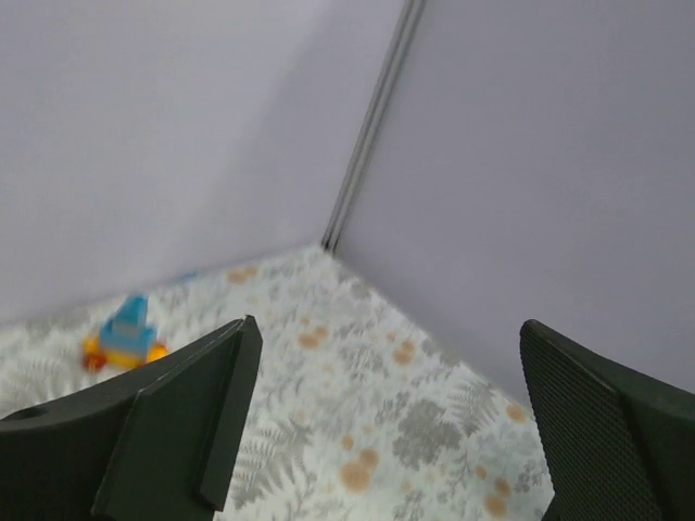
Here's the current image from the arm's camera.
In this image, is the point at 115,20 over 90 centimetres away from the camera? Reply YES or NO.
NO
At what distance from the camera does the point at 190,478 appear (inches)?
approximately 4.0 inches
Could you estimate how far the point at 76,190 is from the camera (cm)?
approximately 64.8 centimetres
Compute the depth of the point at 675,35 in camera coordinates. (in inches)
approximately 25.4 inches
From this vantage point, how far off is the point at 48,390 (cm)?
approximately 63.3 centimetres
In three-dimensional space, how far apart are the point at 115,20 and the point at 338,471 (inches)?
approximately 24.7 inches
